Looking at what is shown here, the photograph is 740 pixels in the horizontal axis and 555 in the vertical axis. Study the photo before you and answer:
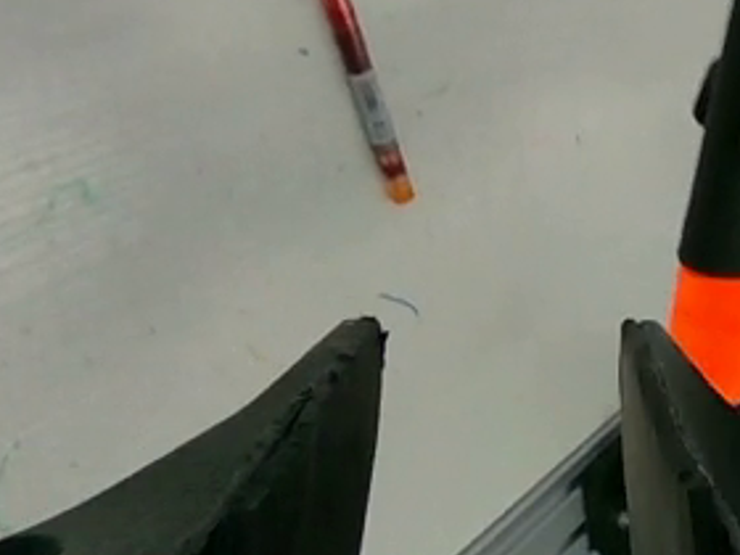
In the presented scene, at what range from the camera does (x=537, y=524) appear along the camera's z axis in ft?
1.764

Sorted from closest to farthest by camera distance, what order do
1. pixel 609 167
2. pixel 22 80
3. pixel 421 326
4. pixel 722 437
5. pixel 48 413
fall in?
pixel 722 437 < pixel 22 80 < pixel 48 413 < pixel 421 326 < pixel 609 167

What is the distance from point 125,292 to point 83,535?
0.273 meters

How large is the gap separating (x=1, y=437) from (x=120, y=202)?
7.7 centimetres

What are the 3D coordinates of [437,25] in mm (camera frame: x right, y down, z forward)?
(28, -105, 424)

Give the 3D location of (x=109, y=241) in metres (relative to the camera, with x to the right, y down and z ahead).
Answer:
(-0.080, -0.012, 0.345)

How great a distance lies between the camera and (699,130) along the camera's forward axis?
0.585 meters

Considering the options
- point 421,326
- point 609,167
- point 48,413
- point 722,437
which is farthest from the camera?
point 609,167

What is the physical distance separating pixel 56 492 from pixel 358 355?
0.803ft

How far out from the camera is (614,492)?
21.96 inches

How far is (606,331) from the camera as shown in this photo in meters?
0.556

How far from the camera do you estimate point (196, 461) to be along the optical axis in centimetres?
10.1

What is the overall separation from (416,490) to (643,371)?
36.1cm

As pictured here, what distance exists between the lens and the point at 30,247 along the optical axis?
32.8 cm

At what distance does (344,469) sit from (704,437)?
43 mm

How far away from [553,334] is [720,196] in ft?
1.130

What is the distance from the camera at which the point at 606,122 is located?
520 millimetres

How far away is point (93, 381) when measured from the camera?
351 mm

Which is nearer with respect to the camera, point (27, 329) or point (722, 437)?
point (722, 437)

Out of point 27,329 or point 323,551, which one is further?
point 27,329

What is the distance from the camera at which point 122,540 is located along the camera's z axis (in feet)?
0.274

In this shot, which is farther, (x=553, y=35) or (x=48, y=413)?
(x=553, y=35)

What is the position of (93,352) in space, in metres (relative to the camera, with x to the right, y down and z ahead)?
(-0.084, 0.022, 0.349)
